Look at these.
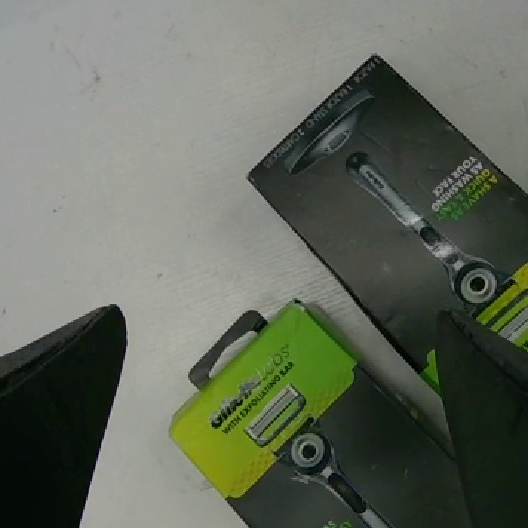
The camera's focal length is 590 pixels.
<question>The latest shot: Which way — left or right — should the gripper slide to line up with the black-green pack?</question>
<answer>right</answer>
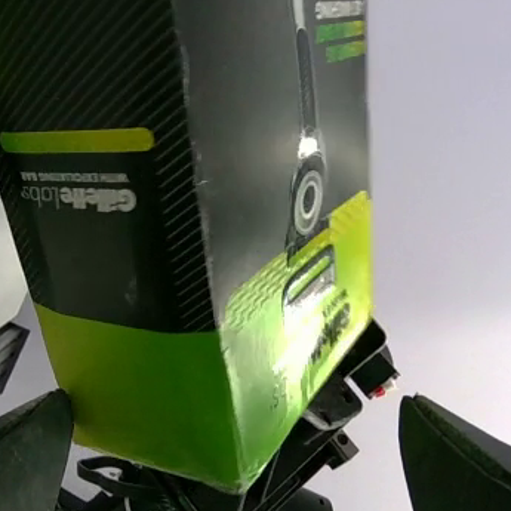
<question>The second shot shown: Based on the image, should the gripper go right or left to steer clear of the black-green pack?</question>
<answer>right</answer>
